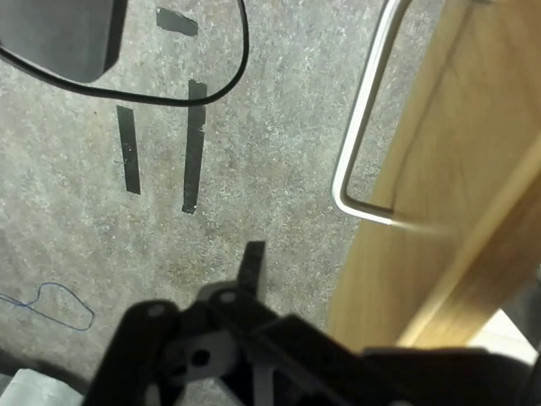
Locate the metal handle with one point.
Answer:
[363,113]

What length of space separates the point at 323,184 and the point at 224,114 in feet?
1.10

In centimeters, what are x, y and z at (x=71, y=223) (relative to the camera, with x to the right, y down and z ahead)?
(-73.2, 7.4, 157.5)

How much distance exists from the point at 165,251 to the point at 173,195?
299 mm

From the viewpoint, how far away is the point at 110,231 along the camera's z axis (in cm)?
155.2

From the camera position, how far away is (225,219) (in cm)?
137.3

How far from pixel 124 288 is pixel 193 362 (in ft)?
5.93

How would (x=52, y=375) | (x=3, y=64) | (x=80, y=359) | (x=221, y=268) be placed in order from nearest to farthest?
(x=3, y=64)
(x=221, y=268)
(x=80, y=359)
(x=52, y=375)

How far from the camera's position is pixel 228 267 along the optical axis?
1.54 m

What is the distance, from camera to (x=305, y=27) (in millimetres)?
904

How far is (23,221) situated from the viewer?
1.63m

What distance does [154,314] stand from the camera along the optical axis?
108 millimetres

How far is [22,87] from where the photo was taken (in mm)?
1209

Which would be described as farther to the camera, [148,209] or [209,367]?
[148,209]

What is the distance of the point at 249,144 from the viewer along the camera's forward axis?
114.7cm

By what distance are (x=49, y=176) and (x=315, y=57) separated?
100.0 centimetres

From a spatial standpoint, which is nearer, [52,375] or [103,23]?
[103,23]

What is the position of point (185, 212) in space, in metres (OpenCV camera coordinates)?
(-0.282, 0.031, 1.393)
